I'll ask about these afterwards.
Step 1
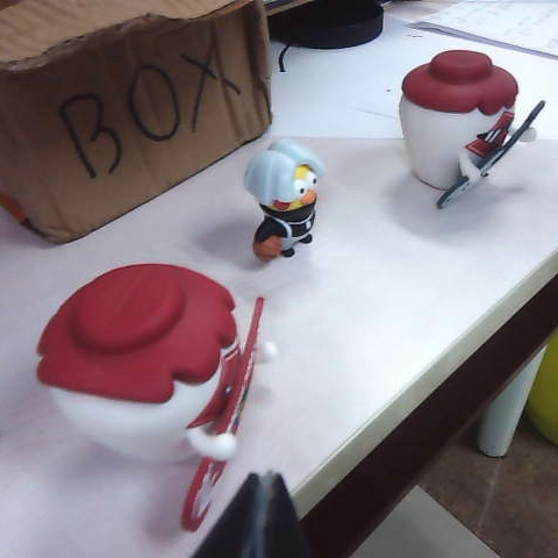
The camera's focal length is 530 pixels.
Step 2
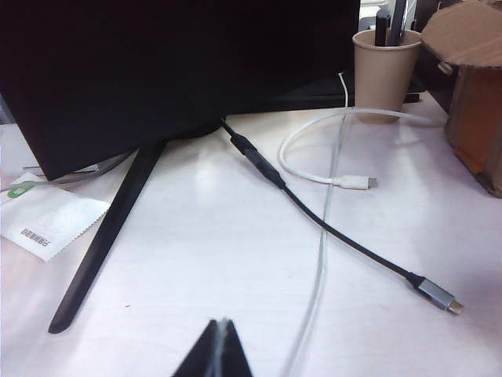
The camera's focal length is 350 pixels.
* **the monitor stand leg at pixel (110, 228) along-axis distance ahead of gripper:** 18.6 cm
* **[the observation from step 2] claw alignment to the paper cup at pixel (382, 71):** right: 14.1 cm, up: 0.3 cm
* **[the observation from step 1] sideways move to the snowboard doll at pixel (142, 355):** left: 4.5 cm
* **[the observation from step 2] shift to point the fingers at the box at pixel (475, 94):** right: 19.5 cm, up: 0.1 cm
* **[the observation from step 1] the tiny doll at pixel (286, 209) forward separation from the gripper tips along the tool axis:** 18.2 cm
